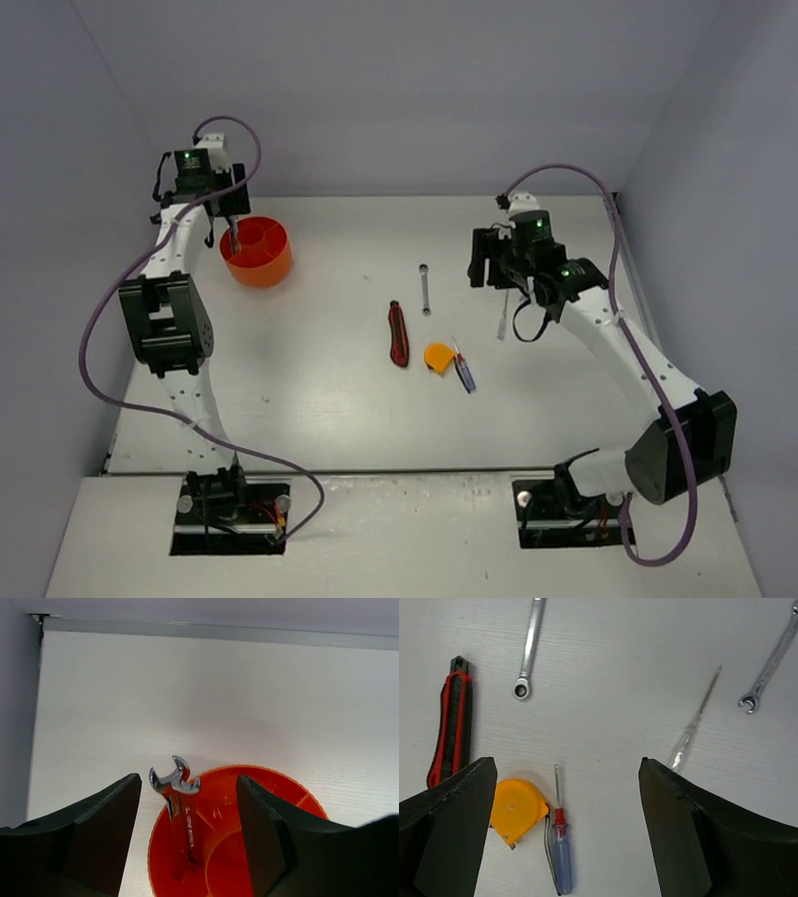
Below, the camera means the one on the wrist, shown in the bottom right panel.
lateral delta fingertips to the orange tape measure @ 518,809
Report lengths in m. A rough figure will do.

Left by 0.05 meters

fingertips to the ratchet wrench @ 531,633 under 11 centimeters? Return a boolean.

False

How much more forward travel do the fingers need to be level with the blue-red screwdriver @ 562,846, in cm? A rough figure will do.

4 centimeters

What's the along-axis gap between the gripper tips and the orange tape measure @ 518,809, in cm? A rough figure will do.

7 centimeters

